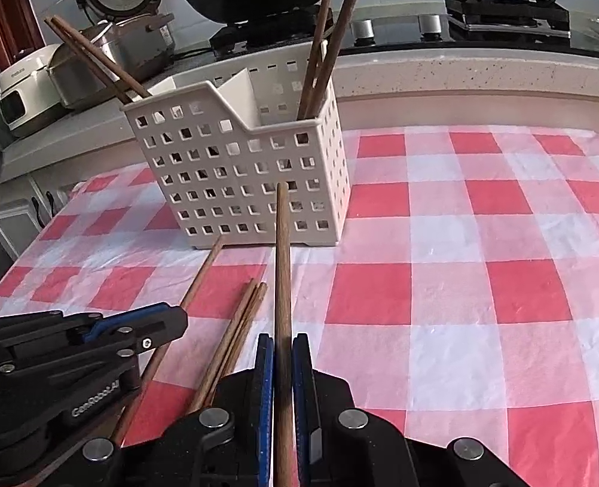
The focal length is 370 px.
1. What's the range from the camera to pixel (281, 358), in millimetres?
That's 119 mm.
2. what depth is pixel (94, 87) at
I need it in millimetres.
Around 700 mm.
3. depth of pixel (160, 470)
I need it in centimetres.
Depth: 5.9 cm.
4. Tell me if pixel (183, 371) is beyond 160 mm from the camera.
yes
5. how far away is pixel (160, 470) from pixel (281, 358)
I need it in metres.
Estimated: 0.064 m.
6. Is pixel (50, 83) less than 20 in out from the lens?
no
